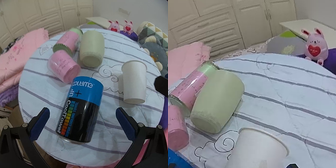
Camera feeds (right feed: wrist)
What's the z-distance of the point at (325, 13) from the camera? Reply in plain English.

Along the camera's viewing axis, the point at (325, 13) is 136.2 cm out.

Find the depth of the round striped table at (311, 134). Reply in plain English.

The estimated depth of the round striped table at (311, 134) from the camera is 22.9 cm.

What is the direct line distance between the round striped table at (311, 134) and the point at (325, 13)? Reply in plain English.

distance from the round striped table at (311, 134) to the point at (325, 13) is roughly 154.6 cm

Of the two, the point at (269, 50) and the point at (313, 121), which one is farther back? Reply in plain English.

Measured from the camera, the farther of the point at (269, 50) and the point at (313, 121) is the point at (269, 50).

